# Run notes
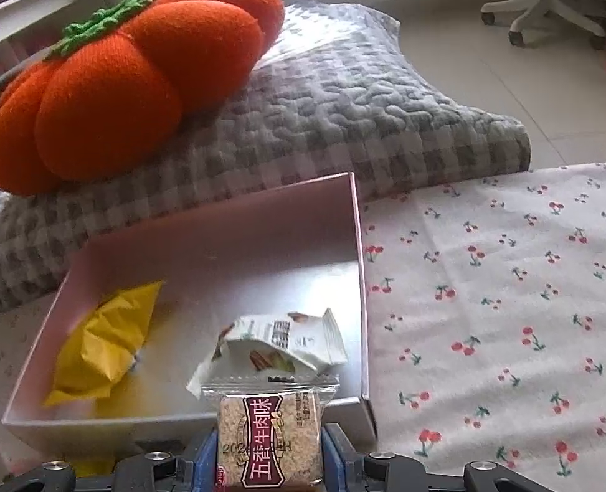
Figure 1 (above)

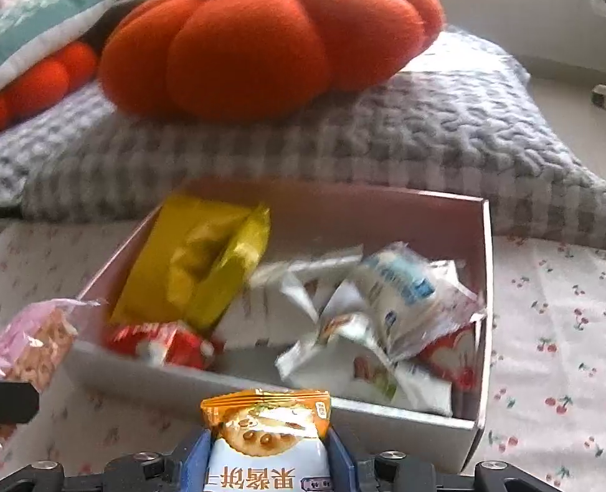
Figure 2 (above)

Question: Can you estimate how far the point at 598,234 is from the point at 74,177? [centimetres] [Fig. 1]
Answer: About 45.1 cm, straight-line.

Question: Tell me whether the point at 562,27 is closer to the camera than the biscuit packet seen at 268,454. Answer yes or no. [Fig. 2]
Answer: No

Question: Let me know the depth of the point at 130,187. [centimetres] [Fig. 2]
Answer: It's about 43.6 cm away.

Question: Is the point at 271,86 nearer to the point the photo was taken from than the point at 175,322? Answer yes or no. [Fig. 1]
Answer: No

